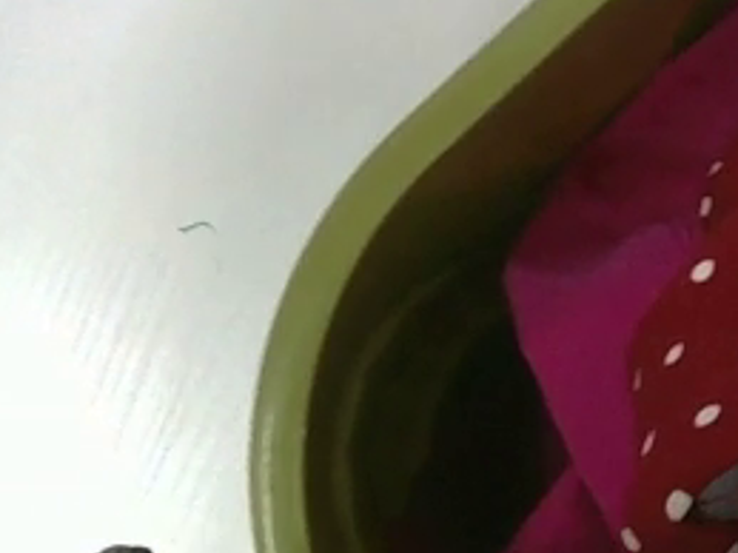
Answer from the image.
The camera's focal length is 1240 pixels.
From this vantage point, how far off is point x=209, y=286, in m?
~0.374 m
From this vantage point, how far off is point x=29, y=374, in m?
~0.373 m
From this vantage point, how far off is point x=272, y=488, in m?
~0.195 m
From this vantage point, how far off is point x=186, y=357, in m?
~0.371 m
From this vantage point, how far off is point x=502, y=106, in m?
~0.204 m
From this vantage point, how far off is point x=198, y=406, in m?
~0.369 m
